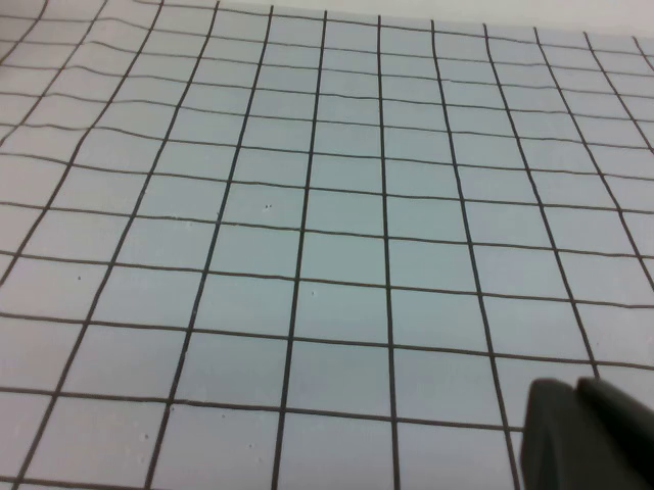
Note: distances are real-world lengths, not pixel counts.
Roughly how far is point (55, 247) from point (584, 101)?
42.4cm

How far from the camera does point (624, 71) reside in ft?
1.861

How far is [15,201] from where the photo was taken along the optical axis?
1.216 ft

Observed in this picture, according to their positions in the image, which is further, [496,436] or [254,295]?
[254,295]

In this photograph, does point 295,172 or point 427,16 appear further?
point 427,16

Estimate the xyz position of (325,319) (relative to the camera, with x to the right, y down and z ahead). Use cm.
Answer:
(0.0, 3.2, 32.9)

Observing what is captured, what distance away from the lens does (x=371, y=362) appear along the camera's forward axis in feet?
1.022

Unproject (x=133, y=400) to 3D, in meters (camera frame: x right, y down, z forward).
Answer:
(-0.087, 0.065, 0.284)

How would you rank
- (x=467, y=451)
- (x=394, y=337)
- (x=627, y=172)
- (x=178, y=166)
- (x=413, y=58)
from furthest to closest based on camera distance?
(x=413, y=58) > (x=627, y=172) > (x=178, y=166) > (x=394, y=337) > (x=467, y=451)

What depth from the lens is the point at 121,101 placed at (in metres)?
0.457

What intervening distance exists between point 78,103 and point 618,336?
0.387m

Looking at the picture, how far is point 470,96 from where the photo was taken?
20.08 inches

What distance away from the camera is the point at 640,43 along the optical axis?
61.5 centimetres

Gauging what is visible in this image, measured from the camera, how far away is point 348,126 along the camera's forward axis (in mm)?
464

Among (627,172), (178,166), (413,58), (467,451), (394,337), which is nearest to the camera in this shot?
(467,451)

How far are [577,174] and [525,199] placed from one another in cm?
5.7

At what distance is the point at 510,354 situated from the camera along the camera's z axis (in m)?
0.324

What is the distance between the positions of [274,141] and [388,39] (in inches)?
7.77

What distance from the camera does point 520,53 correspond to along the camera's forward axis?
574 millimetres

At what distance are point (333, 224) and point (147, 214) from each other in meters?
0.112

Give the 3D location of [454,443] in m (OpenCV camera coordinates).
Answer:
(0.059, 0.085, 0.285)

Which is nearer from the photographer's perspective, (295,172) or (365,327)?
(365,327)

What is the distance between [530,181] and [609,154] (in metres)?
0.080
